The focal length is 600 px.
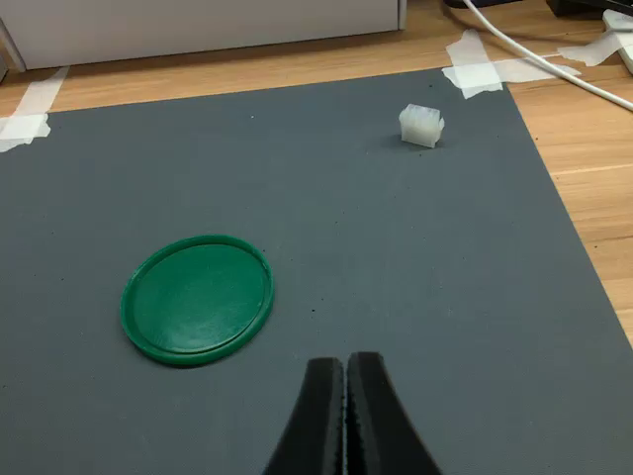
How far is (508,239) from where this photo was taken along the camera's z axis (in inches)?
13.88

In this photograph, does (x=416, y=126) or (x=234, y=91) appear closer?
(x=416, y=126)

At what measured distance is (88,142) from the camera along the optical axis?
1.514 ft

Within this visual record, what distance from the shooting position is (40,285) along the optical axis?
36.8cm

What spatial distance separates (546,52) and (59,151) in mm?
384

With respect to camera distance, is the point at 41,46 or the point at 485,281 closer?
the point at 485,281

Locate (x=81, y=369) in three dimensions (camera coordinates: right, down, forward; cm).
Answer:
(-12.6, 7.0, 32.4)

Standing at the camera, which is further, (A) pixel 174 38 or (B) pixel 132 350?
(A) pixel 174 38

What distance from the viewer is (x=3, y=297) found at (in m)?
0.364

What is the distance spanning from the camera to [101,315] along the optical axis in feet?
1.140

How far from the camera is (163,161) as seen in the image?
17.17 inches

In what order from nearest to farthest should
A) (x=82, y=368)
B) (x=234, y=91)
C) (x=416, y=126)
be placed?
(x=82, y=368)
(x=416, y=126)
(x=234, y=91)

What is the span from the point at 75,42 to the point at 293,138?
0.240 meters

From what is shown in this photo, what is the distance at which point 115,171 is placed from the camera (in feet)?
1.424

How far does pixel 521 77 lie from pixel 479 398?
274 millimetres

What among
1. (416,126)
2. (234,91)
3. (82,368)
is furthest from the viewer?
(234,91)

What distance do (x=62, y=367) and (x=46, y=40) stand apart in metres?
0.337

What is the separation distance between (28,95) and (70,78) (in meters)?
0.038

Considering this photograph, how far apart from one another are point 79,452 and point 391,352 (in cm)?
16.0

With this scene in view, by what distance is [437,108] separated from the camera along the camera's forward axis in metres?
0.445

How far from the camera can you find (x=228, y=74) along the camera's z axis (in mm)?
507

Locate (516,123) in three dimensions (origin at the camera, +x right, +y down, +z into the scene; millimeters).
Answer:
(139, -81, 424)

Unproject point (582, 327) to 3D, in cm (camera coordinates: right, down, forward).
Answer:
(13.4, 4.5, 30.8)
